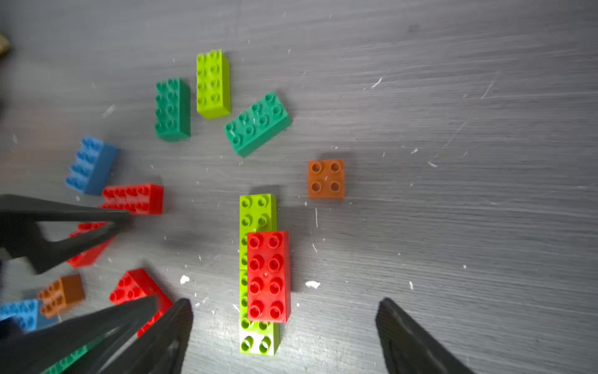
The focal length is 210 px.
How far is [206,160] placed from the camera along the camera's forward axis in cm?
24.0

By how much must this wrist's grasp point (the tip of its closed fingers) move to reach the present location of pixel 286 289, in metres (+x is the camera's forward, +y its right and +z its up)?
(0.067, -0.002, -0.022)

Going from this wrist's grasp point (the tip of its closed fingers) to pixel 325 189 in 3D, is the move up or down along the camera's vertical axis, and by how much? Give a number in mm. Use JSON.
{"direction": "up", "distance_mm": 49}

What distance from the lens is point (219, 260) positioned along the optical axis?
21.8 centimetres

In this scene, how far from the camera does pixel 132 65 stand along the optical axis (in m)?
0.30

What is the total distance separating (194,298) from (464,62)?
33.5 cm

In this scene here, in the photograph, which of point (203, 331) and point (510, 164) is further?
point (203, 331)

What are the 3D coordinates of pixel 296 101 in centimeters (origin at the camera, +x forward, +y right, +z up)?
(22.3, 0.9, 8.6)

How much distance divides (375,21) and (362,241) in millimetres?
207

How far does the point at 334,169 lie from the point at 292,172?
47 millimetres

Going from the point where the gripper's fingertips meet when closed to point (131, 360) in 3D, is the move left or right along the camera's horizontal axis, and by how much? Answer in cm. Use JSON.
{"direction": "left", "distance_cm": 4.6}

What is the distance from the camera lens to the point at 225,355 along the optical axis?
202 millimetres

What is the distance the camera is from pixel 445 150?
18.1cm

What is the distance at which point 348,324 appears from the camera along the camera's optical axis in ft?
0.59

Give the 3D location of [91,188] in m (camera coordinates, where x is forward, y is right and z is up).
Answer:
(0.260, -0.244, 0.001)

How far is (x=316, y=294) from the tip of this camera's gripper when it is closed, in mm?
105

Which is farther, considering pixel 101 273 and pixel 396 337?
pixel 101 273

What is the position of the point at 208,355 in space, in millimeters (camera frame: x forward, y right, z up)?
(206, -79, -154)

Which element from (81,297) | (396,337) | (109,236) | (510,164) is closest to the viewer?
(396,337)

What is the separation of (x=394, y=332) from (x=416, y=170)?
0.469ft

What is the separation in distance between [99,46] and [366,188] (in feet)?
1.43

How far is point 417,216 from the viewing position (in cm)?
17.9

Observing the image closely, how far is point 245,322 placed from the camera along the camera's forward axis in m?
0.18

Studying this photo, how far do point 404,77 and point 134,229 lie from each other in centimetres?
33.3

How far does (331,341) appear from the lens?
0.592ft

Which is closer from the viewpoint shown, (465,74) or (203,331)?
(465,74)

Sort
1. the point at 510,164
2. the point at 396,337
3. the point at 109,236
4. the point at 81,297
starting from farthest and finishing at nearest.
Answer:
the point at 81,297 → the point at 109,236 → the point at 510,164 → the point at 396,337
